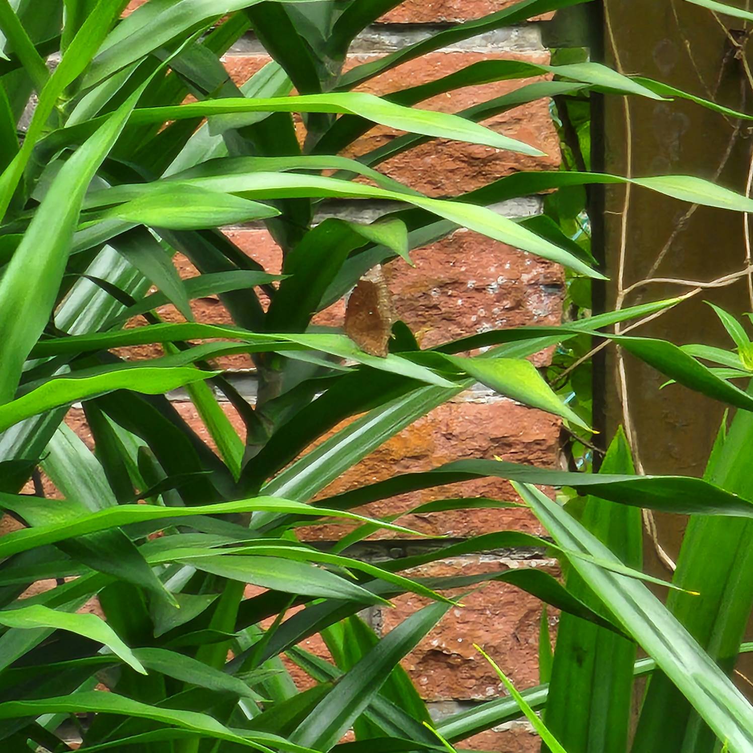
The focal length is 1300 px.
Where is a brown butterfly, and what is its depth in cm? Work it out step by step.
Position in the image: (370, 313)
Opposite edges: (370, 354), (371, 270)
Apparent size = sqrt((371 - 370)^2 + (354 - 270)^2) = 84 px
Real size ≈ 3.7 cm
Distance from the camera = focal length * real size / apparent size = 1300 * 3.7 / 84 = 57.3 cm
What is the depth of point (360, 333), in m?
0.560
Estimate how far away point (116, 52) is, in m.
0.566
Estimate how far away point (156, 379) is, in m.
0.487
